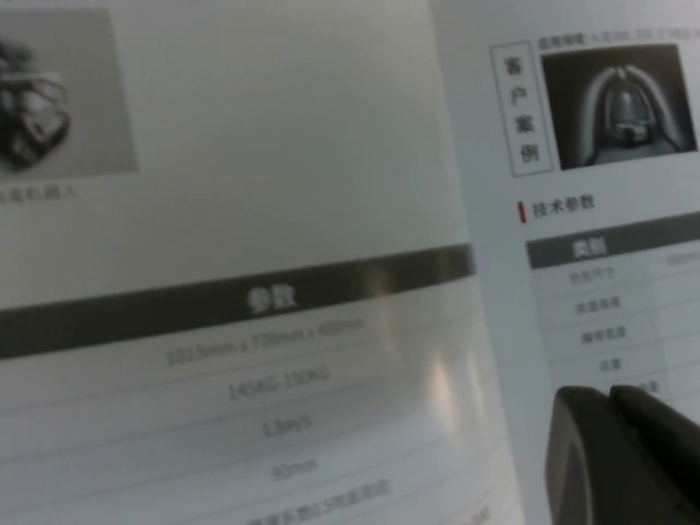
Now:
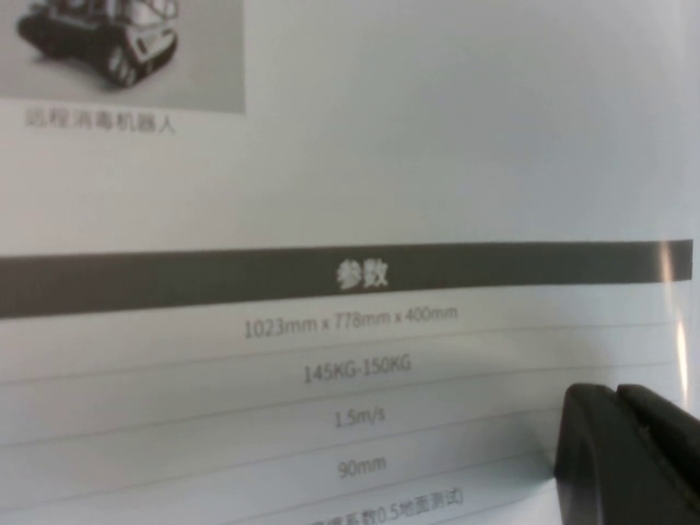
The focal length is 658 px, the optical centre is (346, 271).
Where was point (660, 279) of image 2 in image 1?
[472, 274]
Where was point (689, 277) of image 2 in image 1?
[495, 269]
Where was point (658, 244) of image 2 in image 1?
[468, 248]
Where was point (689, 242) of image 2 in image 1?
[492, 243]
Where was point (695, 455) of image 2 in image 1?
on the gripper
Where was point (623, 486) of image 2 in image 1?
on the gripper
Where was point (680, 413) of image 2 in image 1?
on the gripper
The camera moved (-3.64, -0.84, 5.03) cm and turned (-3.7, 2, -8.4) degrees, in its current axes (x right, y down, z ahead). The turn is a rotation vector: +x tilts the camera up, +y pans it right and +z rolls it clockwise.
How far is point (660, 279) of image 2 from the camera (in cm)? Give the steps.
Same point in image 1: (472, 274)
Lens distortion: small
Without the rotation = (472, 274) rotated by (3.7, -2, 8.4) degrees = (450, 248)
Parallax in x = 450 − 660 = -210 px
Pixels from centre = 450 − 346 = 104 px
Depth = (focal length × move right − pixels from centre × move ahead) / parallax = (658 × (-3.64) − 104 × 5.03) / (-210) = (-2395.12 − 523.12) / (-210) = -2918.24 / (-210) = 13.9 cm
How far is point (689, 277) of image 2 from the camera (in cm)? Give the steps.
Same point in image 1: (495, 269)
Lens distortion: small
Without the rotation = (495, 269) rotated by (3.7, -2, 8.4) degrees = (473, 247)
Parallax in x = 473 − 689 = -216 px
Pixels from centre = 473 − 346 = 127 px
Depth = (focal length × move right − pixels from centre × move ahead) / parallax = (658 × (-3.64) − 127 × 5.03) / (-216) = (-2395.12 − 638.81) / (-216) = -3033.93 / (-216) = 14.0 cm
